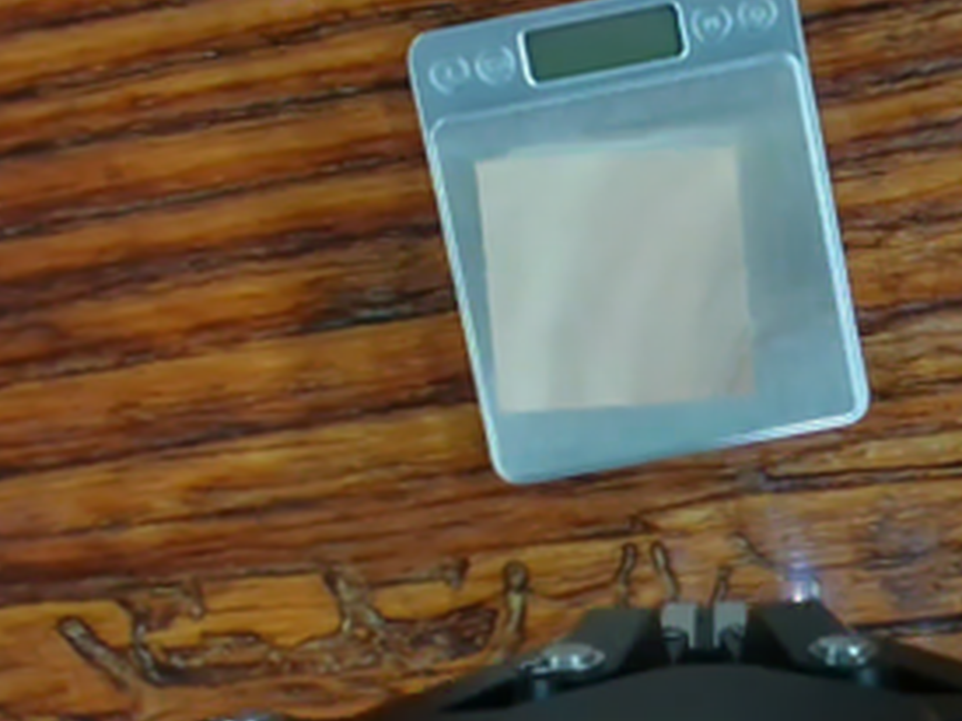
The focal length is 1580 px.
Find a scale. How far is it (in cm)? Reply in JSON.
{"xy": [620, 117], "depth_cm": 42.3}
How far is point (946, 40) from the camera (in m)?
0.431
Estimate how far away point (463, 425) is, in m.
0.445
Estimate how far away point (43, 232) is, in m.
0.442
